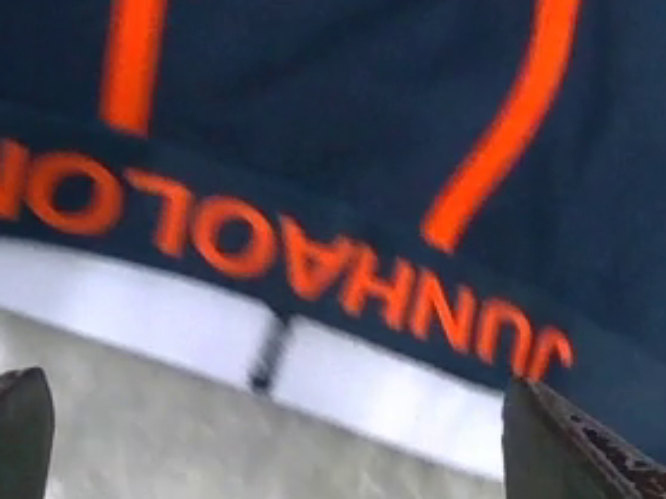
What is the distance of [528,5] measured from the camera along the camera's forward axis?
282 mm

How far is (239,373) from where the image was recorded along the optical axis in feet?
0.836

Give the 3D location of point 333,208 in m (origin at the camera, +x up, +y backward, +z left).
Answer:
(0.010, -0.258, 0.000)

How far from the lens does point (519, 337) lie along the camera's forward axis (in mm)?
283

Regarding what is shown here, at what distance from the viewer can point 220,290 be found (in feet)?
0.817

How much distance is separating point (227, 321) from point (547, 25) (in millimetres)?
120

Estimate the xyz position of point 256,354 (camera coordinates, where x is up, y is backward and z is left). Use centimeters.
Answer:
(-2.6, -25.6, 1.9)

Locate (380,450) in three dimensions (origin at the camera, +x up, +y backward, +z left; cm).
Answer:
(-5.4, -27.6, -1.3)

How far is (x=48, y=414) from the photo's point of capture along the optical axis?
148mm

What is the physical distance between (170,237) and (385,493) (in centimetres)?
9.3

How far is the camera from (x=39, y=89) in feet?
0.754

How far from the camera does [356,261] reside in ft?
0.858

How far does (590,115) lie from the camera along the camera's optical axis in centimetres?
29.3

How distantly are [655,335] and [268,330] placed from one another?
0.123 m

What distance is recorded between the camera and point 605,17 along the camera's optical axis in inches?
11.54
